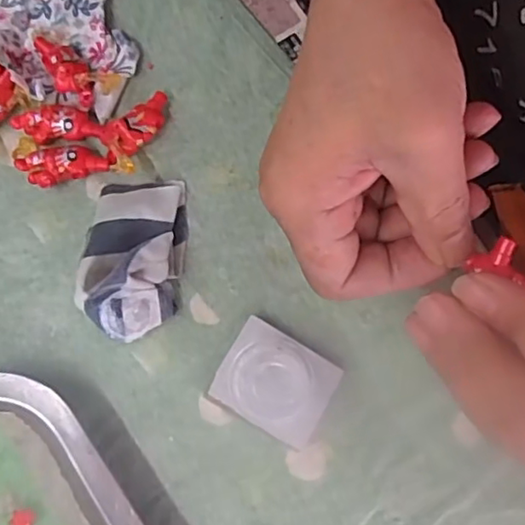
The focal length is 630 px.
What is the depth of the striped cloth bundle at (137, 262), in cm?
29.2
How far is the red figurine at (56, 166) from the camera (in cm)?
30.6
